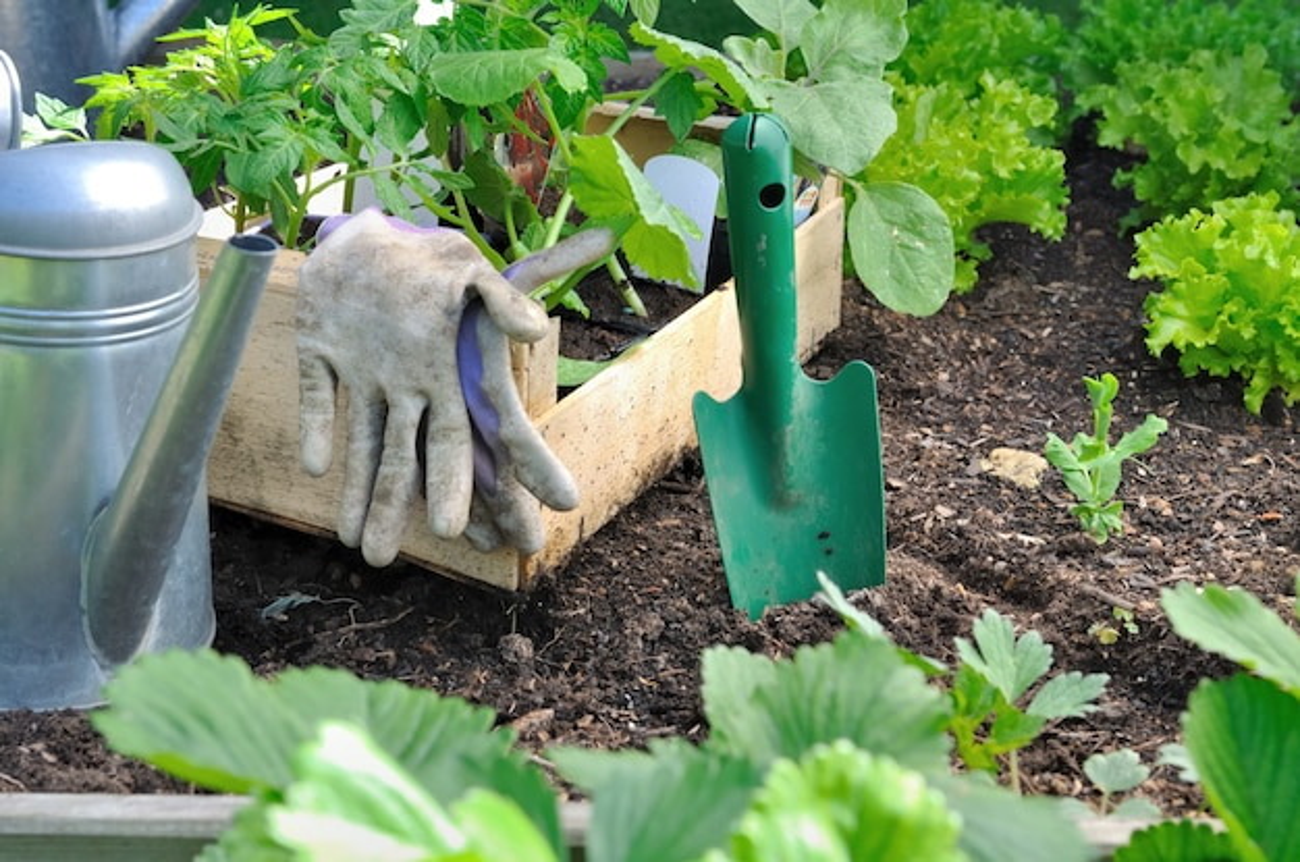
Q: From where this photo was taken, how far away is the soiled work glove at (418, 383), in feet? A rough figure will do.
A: Around 4 feet.
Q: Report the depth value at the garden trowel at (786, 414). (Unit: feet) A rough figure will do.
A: Somewhere near 5 feet.
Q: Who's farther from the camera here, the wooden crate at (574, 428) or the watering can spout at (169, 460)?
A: The wooden crate, by depth.
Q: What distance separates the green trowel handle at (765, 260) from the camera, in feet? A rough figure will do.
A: About 5 feet.
